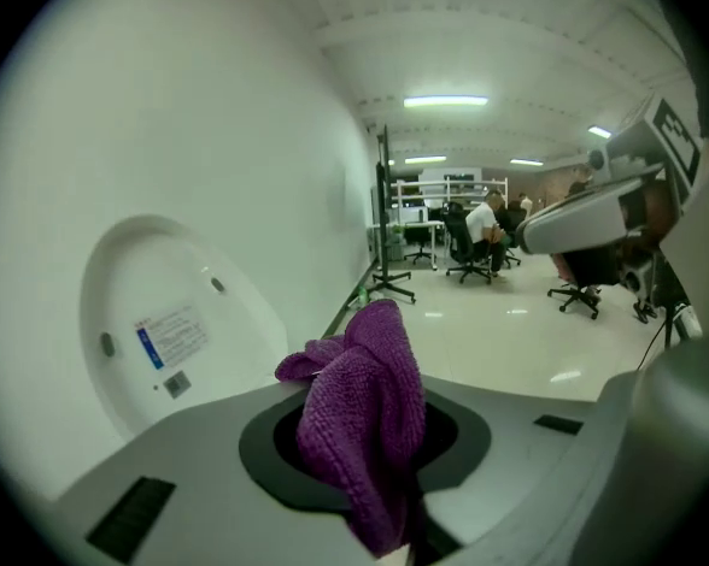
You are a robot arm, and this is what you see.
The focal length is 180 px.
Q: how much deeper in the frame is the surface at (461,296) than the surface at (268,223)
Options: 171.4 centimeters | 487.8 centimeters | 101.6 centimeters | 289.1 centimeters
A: 101.6 centimeters
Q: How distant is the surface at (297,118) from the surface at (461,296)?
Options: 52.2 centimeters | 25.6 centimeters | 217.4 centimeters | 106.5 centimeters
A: 217.4 centimeters
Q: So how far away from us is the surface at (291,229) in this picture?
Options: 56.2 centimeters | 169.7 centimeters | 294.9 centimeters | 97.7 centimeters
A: 97.7 centimeters
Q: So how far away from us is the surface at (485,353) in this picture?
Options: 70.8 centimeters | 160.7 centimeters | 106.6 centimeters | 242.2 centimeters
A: 106.6 centimeters
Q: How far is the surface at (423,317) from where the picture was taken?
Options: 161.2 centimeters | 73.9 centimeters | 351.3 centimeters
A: 161.2 centimeters
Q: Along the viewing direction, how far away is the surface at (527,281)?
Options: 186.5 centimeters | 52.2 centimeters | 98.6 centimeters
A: 186.5 centimeters
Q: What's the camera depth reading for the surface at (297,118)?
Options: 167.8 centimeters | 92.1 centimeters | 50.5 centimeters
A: 92.1 centimeters
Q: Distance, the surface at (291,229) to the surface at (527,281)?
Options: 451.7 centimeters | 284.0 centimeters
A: 284.0 centimeters
